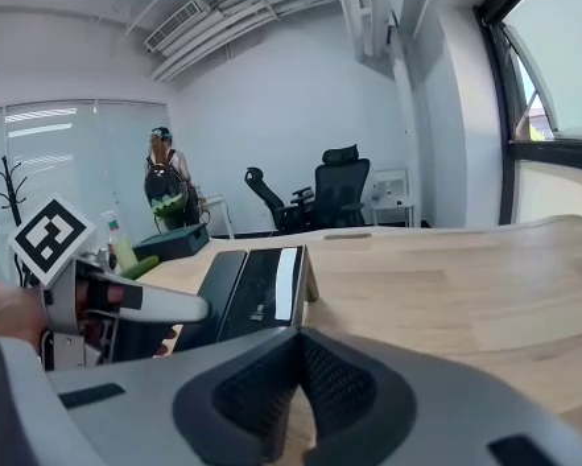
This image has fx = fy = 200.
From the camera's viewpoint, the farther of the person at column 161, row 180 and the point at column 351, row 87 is the point at column 351, row 87.
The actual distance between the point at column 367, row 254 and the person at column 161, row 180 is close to sixty-seven inches.
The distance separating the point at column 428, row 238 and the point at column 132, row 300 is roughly nineteen inches.
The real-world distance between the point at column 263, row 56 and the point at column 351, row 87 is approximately forty-six inches.
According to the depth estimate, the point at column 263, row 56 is seventy-five inches from the camera.
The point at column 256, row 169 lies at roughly eighty-one inches from the camera.
